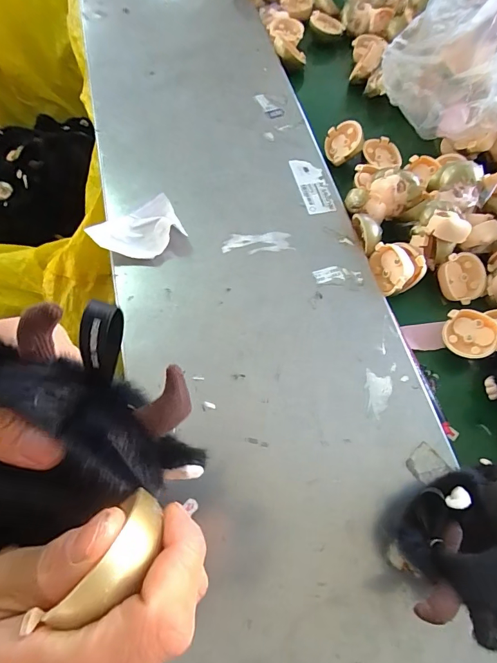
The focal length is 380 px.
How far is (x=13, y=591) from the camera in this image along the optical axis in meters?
0.137

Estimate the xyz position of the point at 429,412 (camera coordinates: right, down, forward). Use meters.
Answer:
(0.150, 0.067, 0.301)

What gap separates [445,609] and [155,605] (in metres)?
0.176

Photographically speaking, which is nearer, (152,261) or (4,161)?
(152,261)

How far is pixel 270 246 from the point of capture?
37.9 centimetres

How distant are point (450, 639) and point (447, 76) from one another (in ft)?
1.777

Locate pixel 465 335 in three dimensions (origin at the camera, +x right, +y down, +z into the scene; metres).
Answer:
(0.208, 0.004, 0.347)

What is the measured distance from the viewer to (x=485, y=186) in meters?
0.379

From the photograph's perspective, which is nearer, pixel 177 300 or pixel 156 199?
pixel 177 300

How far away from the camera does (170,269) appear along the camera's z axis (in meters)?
0.368

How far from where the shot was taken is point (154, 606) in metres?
0.116

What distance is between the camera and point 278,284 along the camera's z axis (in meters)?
0.356

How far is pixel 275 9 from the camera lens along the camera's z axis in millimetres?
569

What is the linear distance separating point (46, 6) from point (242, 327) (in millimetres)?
857

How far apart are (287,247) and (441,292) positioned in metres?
0.168

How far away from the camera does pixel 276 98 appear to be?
0.471 metres

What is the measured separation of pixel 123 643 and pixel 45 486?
73 millimetres

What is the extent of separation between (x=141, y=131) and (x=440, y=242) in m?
0.350

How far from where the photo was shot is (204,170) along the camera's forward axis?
1.381 ft

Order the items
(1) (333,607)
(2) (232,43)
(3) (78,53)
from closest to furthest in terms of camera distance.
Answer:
(1) (333,607)
(2) (232,43)
(3) (78,53)

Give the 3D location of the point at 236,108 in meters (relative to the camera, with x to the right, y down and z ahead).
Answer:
(-0.012, -0.262, 0.463)

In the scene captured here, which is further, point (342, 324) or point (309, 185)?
point (309, 185)

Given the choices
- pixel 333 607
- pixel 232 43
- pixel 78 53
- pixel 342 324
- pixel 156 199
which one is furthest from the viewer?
pixel 78 53
